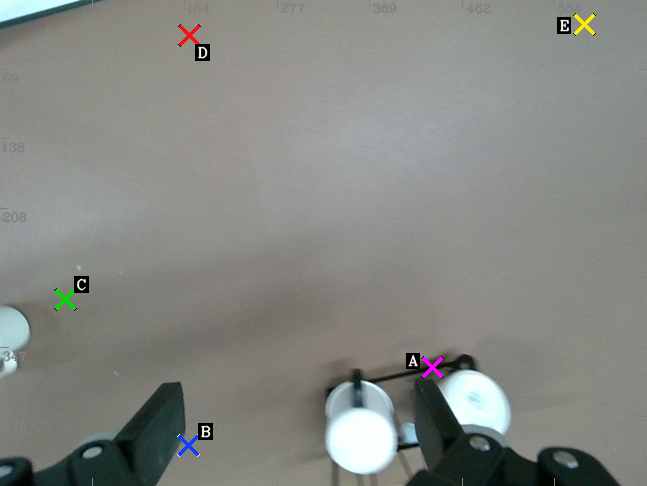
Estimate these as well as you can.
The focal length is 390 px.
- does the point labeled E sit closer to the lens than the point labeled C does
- Yep.
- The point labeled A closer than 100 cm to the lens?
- Yep.
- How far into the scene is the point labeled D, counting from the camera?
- 56.8 cm.
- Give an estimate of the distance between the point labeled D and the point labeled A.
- 63.6 cm.
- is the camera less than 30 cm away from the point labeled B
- Nope.
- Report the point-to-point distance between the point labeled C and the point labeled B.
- 32.5 cm.
